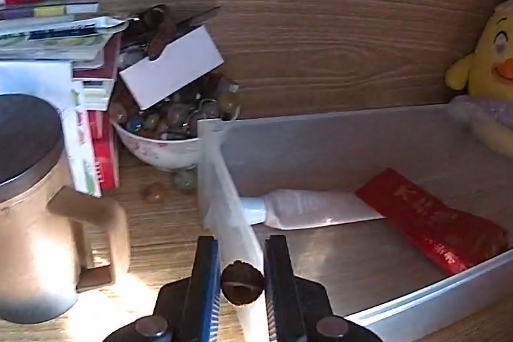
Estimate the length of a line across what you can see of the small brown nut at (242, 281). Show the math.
Actual size ≈ 1.3 cm
Opposite edges: (226, 298), (255, 268)
Size in pixels = sqrt((255 - 226)^2 + (298 - 268)^2) = 42 px
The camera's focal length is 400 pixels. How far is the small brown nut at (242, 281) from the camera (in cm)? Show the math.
Distance = focal length * actual size / size in pixels = 400 * 1.3 / 42 = 12.4 cm
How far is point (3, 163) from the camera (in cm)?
15.8
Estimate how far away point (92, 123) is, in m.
0.262
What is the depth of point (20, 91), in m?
0.200
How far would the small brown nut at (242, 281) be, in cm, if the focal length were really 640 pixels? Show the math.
Distance = focal length * actual size / size in pixels = 640 * 1.3 / 42 = 19.8 cm
